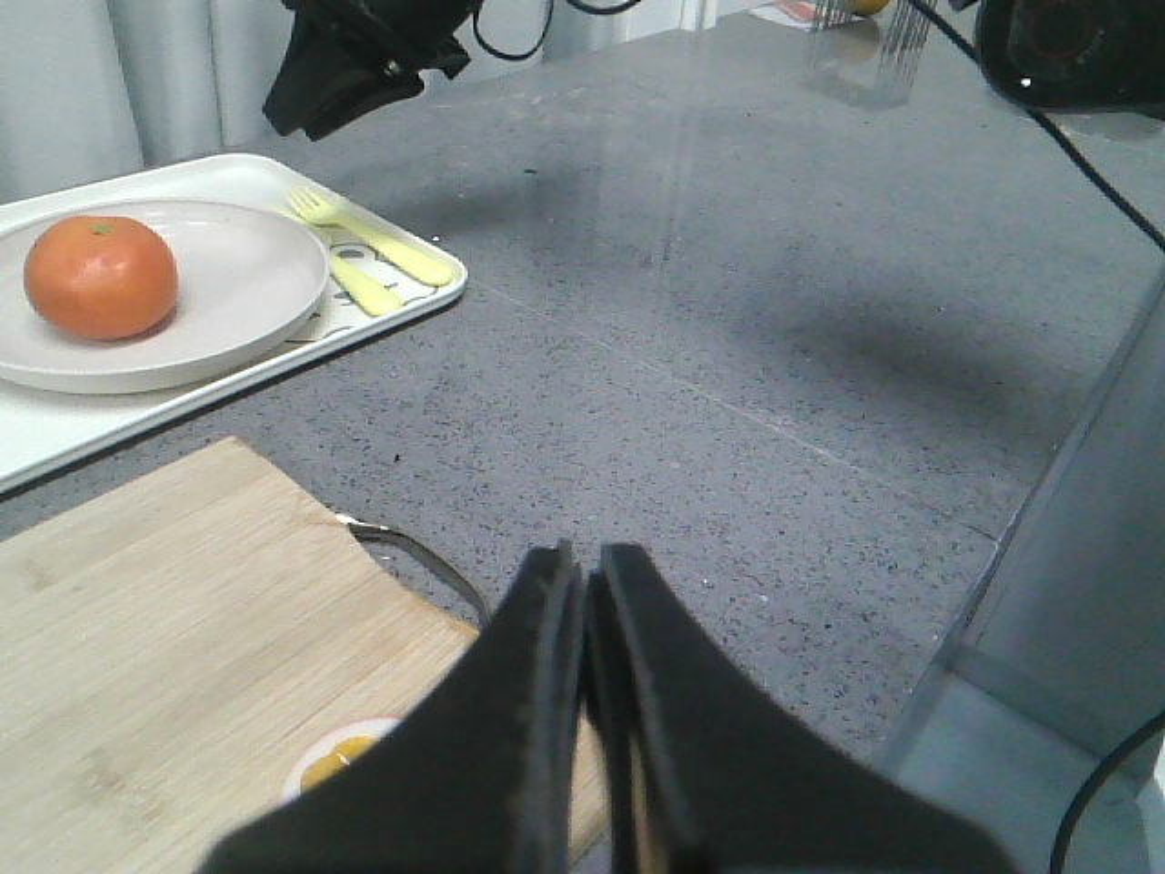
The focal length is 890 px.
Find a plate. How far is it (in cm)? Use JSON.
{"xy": [252, 268], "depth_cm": 56.4}
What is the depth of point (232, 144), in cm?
74.3
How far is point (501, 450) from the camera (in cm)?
44.3
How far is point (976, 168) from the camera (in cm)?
82.8
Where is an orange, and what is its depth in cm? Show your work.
Location: (99, 272)
Edges: (101, 217), (101, 339)
Span in pixels = 339 - 217 = 122 px
Actual span ≈ 6.3 cm
Depth = focal length × actual span / span in pixels = 890 × 6.3 / 122 = 46.0 cm
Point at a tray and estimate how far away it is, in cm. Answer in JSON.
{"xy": [55, 428], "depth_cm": 42.5}
